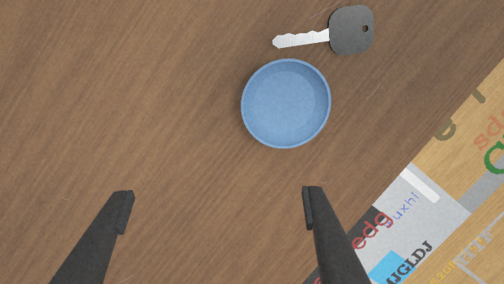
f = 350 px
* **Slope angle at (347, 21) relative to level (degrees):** 0
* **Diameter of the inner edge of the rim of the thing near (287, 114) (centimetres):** 5.2
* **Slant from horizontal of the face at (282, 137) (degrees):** 38
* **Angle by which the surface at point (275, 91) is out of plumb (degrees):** 90
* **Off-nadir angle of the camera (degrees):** 21
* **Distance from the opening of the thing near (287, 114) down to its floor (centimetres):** 0.7
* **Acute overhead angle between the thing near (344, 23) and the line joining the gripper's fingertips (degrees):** 6
